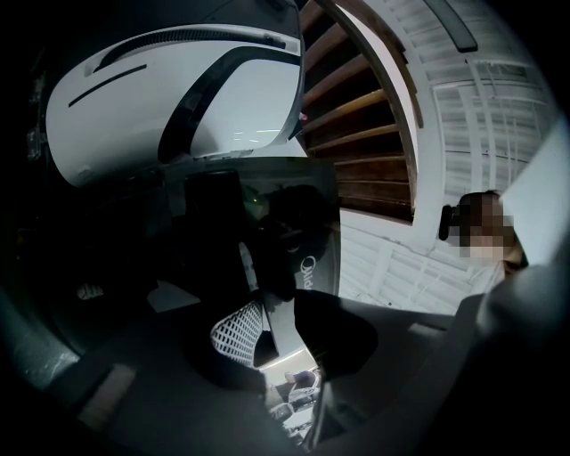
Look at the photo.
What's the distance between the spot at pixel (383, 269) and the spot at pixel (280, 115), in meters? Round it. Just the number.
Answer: 2.24
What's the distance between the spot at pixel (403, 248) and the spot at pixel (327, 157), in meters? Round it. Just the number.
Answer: 1.49
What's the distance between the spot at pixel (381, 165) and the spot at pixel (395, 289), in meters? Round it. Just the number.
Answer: 1.85
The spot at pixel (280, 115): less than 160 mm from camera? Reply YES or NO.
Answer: NO
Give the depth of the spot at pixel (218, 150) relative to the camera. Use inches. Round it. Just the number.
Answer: 16
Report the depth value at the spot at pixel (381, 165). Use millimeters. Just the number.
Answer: 1158
